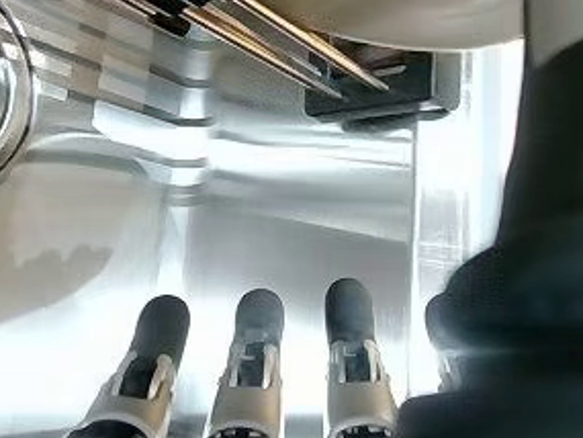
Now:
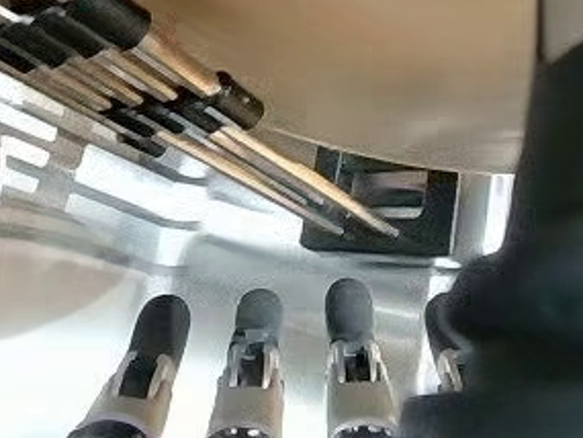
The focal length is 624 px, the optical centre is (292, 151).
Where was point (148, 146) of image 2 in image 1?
[174, 23]
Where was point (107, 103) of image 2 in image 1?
out of view
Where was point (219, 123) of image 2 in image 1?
out of view
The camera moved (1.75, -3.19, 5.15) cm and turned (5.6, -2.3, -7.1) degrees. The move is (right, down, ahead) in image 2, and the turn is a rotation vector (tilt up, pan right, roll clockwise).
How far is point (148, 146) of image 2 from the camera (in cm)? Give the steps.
Same point in image 1: (174, 23)
Lens distortion: small
With the camera's turn undone = (174, 23) rotated by (-5.6, 2.3, 7.1) degrees = (214, 74)
Disparity in y = 74 − 146 = -72 px
Pixels from centre = 74 − 151 = -77 px
Depth = (focal length × move down − pixels from centre × move ahead) / disparity = (624 × (-3.19) − (-77) × 5.15) / (-72) = (-1990.56 − (-396.55)) / (-72) = -1594.01 / (-72) = 22.1 cm
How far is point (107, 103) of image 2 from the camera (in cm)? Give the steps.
Same point in image 1: out of view, so can't triangulate
Estimated depth ≈ 20.0 cm
